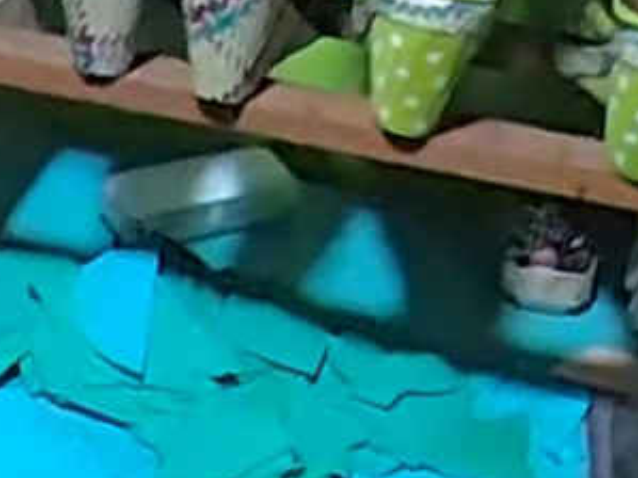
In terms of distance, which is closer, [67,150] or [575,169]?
[575,169]

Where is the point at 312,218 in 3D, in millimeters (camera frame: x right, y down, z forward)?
(-5, -16, 1160)

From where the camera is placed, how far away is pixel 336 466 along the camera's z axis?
3.163 ft

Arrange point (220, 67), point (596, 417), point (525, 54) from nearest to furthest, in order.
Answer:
point (220, 67)
point (525, 54)
point (596, 417)

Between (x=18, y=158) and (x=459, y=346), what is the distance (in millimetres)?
353

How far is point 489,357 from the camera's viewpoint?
43.56 inches

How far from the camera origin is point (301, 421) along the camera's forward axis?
98.9 centimetres

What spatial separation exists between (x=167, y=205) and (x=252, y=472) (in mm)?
282

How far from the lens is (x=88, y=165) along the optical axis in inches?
43.99

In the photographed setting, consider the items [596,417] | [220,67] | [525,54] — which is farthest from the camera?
[596,417]

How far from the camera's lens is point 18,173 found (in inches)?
42.81

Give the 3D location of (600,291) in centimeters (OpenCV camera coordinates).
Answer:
(20.9, 3.9, 114.9)

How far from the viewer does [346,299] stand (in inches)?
43.61

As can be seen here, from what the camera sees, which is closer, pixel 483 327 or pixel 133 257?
pixel 133 257

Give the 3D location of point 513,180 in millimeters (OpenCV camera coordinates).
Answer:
(110, -34, 866)

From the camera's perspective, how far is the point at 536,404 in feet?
3.480

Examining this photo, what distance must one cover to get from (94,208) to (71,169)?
0.034 m

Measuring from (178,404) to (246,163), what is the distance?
0.824ft

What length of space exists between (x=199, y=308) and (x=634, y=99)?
330 mm

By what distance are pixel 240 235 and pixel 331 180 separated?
9.8 cm

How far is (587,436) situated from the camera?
41.14 inches

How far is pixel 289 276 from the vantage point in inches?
46.03
